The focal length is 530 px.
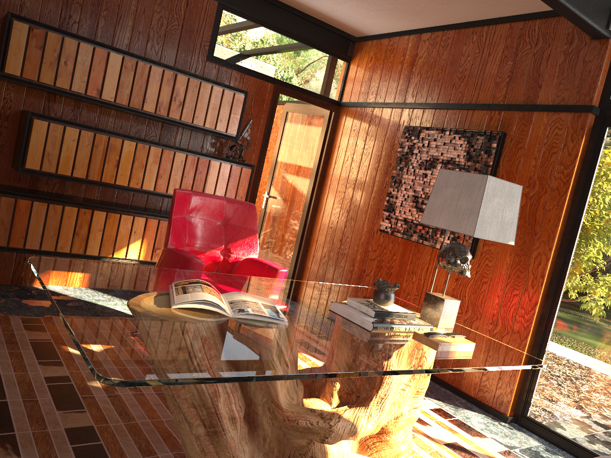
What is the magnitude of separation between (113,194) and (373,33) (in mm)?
2618

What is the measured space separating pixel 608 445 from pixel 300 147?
3.54 meters

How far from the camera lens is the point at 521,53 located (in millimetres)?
3523

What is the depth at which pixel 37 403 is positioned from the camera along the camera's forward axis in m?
2.23

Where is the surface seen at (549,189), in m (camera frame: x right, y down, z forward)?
(1.49, -0.24, 3.24)

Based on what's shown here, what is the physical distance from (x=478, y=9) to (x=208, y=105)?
2.02 m

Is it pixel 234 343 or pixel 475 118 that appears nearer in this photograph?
pixel 234 343

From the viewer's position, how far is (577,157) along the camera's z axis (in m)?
3.13

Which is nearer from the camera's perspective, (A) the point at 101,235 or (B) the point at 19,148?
(B) the point at 19,148

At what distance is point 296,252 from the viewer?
515cm

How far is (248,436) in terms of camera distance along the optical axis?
2.03 m

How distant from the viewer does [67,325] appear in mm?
1443

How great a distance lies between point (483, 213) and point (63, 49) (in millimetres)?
2715

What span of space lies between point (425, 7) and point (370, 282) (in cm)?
214

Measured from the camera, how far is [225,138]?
4227mm

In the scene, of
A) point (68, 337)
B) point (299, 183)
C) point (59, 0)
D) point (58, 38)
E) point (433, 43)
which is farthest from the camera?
point (299, 183)

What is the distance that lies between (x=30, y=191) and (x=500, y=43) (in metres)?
3.34

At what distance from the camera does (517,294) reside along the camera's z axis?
3314 mm

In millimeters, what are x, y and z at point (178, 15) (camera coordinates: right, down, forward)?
(-957, -1608, 3977)

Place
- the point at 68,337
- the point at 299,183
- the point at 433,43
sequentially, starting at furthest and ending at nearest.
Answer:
1. the point at 299,183
2. the point at 433,43
3. the point at 68,337

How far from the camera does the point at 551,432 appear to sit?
3.10 meters

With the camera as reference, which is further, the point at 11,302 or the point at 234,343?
the point at 11,302

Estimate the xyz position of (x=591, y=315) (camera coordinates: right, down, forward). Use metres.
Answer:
(1.63, 0.50, 3.02)
